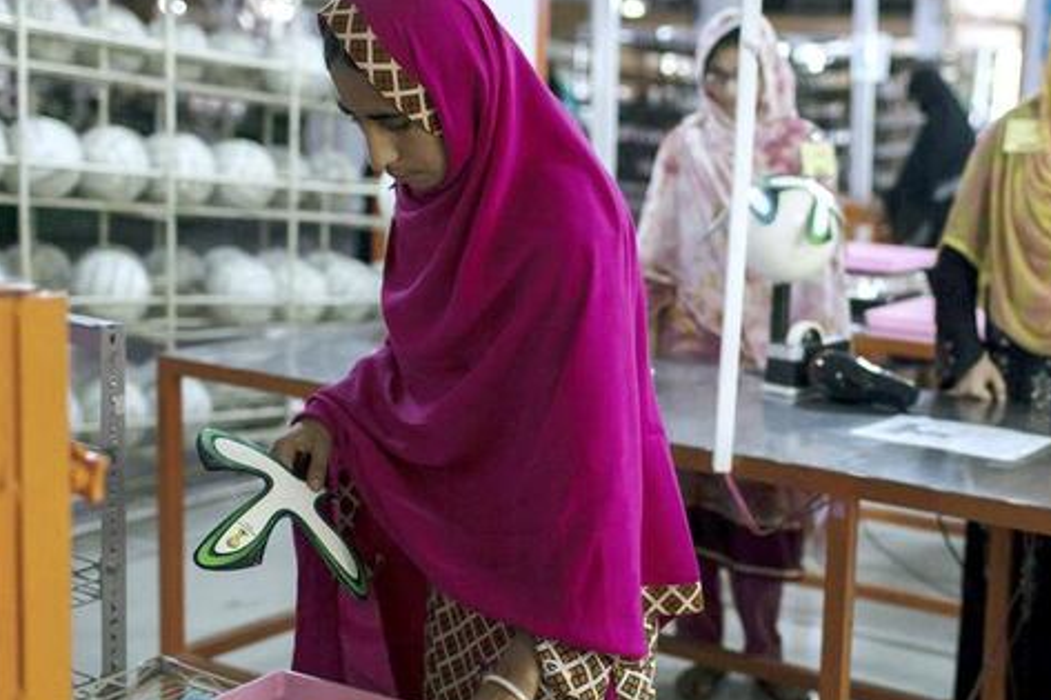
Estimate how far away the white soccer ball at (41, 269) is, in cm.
418.8
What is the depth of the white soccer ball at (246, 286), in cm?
466.0
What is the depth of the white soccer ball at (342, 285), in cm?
500.0
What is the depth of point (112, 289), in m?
4.297
